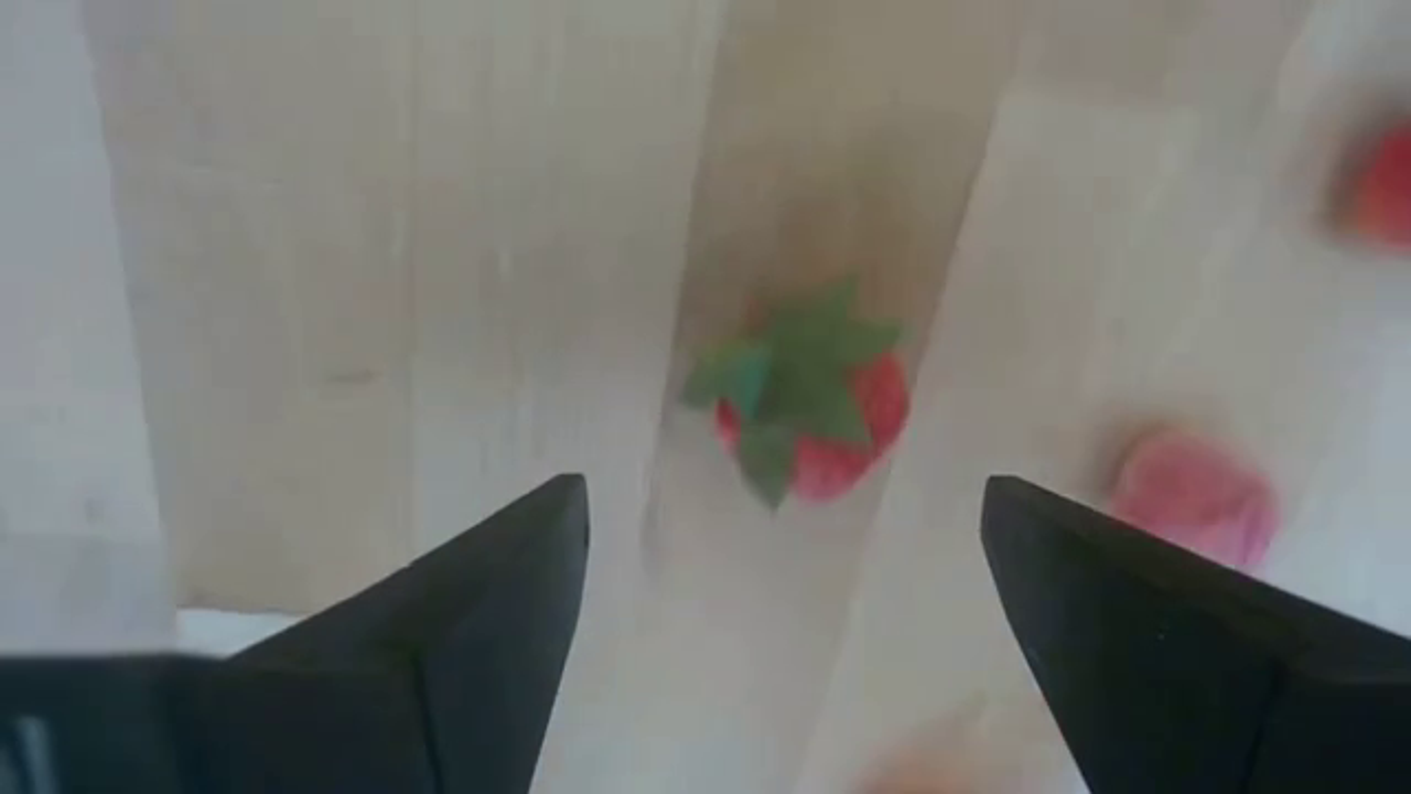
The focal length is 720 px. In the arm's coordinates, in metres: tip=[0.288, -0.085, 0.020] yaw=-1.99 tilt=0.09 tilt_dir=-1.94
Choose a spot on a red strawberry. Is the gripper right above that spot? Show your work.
Red strawberry: at (1379, 210)
Spot straight below the gripper: (743, 439)
Error right in the image ≈ 0.120 m
Error up in the image ≈ 0.043 m
Image right, in the arm's axes = (cos(yaw), sin(yaw)) = (cos(-1.99), sin(-1.99)) = (-0.407, -0.913)
Image up, in the arm's axes = (-sin(yaw), cos(yaw)) = (0.913, -0.407)
Move = error right · image right + error up · image up = 0.120 · (-0.407, -0.913) + 0.043 · (0.913, -0.407) = (-0.010, -0.127) m
Target = tip + move = (0.288, -0.085) + (-0.010, -0.127) = (0.278, -0.212) m
Length of the move = √((-0.010)² + (-0.127)²) = 0.127 m
Lined up (within 0.02 m)? 0.127 ≥ 0.02, so no
